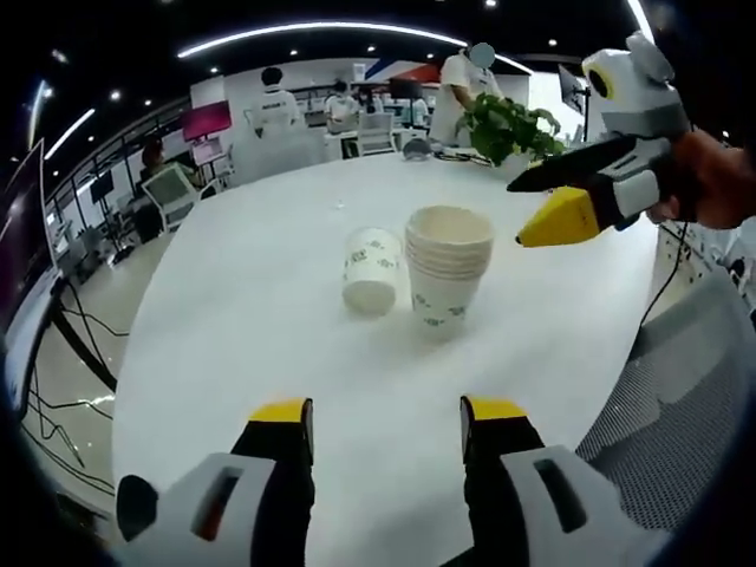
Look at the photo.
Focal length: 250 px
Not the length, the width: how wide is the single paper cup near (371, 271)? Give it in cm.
5.9 cm

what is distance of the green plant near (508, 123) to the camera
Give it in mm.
587 mm

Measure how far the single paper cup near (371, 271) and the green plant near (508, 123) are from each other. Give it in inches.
28.1 in

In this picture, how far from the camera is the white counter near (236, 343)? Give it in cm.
24.9 cm

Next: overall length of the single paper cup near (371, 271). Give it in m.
0.100 m

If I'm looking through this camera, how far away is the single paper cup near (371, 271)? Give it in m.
0.251 m

